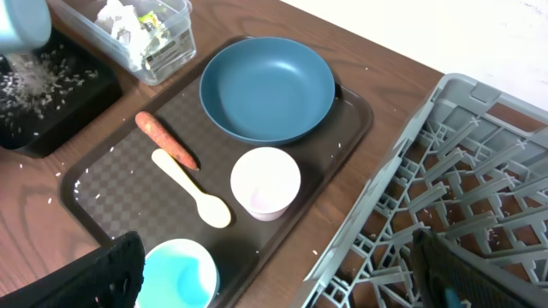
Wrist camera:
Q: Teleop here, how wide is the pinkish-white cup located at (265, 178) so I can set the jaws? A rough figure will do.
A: 3 inches
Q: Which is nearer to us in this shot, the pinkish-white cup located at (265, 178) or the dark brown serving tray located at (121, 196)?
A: the pinkish-white cup
